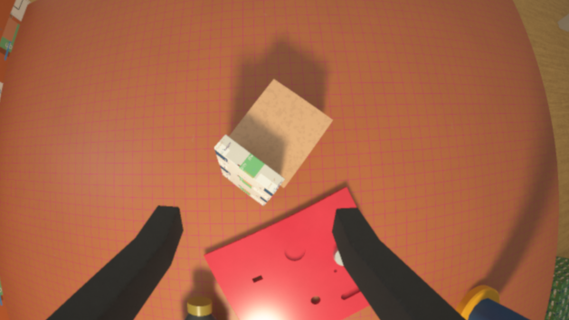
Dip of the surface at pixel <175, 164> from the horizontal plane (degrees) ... 0 deg
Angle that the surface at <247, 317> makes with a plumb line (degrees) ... 90 deg
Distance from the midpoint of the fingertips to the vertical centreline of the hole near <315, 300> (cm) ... 15 centimetres
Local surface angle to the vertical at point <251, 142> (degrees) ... 90 deg
